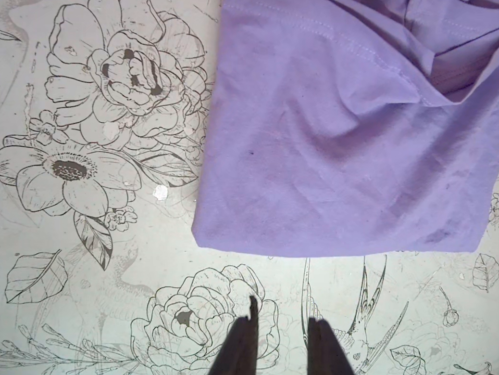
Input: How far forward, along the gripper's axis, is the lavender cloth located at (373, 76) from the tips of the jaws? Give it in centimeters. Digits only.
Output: 17.0
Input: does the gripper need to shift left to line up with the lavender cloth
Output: no
